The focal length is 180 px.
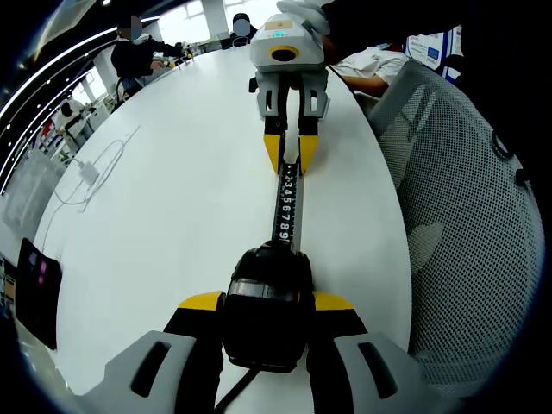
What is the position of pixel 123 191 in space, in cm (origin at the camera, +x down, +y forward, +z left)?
(-3.4, 25.6, 27.5)

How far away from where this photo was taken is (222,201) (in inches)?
8.60

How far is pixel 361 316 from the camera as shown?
13.5cm

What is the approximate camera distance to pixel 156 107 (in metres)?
0.47

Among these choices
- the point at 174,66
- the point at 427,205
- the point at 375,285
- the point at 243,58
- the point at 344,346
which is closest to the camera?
the point at 344,346

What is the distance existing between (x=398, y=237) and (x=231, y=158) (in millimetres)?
247

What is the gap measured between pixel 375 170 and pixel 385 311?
0.18 metres

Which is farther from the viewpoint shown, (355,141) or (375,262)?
(355,141)

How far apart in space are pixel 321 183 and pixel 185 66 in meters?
1.41

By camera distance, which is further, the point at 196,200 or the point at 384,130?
the point at 384,130

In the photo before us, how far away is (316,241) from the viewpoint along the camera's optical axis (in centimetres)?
18.0

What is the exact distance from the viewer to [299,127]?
0.632 feet

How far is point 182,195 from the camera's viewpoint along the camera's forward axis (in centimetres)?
23.1

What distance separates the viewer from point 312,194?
0.692 feet

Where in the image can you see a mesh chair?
(466, 216)

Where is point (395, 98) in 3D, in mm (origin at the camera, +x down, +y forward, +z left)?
(-191, 215, -212)

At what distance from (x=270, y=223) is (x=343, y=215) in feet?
0.27

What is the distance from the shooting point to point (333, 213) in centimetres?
19.5

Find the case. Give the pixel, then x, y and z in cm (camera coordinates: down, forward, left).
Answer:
(268, 303), at (4.4, 7.8, 0.1)
